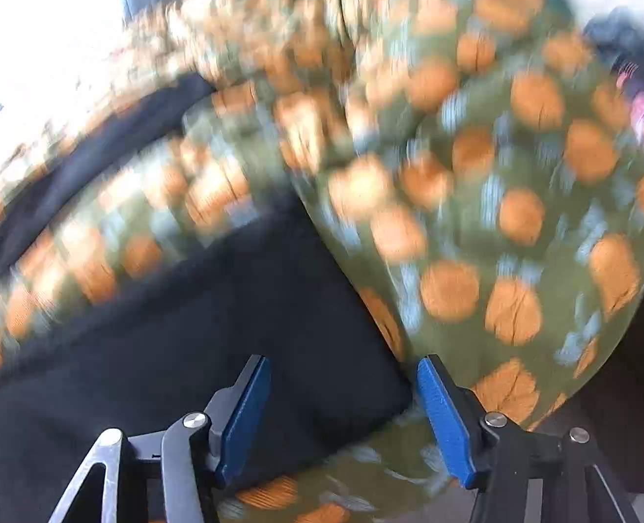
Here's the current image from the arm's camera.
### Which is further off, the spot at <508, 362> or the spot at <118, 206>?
spot at <118, 206>

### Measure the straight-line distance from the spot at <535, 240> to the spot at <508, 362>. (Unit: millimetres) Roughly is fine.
66

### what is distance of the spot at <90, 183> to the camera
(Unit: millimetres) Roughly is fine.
251

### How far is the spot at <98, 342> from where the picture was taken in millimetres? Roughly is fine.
140

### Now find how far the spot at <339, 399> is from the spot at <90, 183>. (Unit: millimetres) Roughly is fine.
329

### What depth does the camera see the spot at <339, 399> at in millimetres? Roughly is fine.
112

